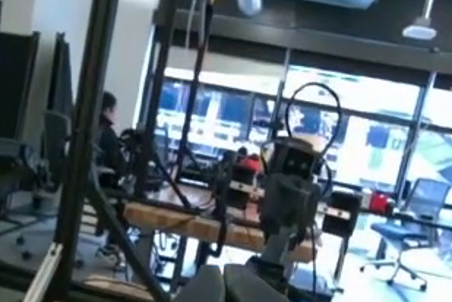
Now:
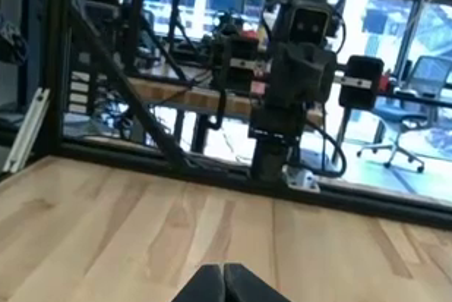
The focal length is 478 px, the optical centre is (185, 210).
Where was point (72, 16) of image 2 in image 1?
[87, 186]
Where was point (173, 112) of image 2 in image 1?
[176, 238]
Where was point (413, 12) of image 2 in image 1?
[409, 137]
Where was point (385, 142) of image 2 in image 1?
[387, 259]
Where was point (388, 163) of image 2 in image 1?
[391, 280]
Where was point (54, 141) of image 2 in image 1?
[63, 290]
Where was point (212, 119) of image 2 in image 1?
[213, 246]
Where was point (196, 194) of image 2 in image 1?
out of view
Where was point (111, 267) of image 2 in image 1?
out of view
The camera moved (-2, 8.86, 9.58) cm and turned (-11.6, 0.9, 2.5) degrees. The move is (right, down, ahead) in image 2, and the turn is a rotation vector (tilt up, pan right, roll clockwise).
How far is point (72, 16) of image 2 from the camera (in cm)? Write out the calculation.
Same point in image 1: (87, 186)
Lens distortion: small
Without the rotation = (87, 186) rotated by (11.6, -0.9, -2.5) degrees = (73, 91)
Parallax in y = 91 − 16 = 75 px
Pixels from centre = 91 − 210 = -119 px
Depth = (focal length × move down − pixels from centre × move ahead) ÷ parallax = (478 × 8.86 − (-119) × 9.58) ÷ 75 = (4235.08 − (-1140.02)) ÷ 75 = 5375.1 ÷ 75 = 71.7 cm
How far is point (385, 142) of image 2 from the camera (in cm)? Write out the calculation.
Same point in image 1: (387, 259)
Lens distortion: small
Without the rotation = (387, 259) rotated by (11.6, -0.9, -2.5) degrees = (378, 153)
Parallax in y = 153 − 142 = 11 px
Pixels from centre = 153 − 210 = -57 px
Depth = (focal length × move down − pixels from centre × move ahead) ÷ parallax = (478 × 8.86 − (-57) × 9.58) ÷ 11 = (4235.08 − (-546.06)) ÷ 11 = 4781.14 ÷ 11 = 434.6 cm
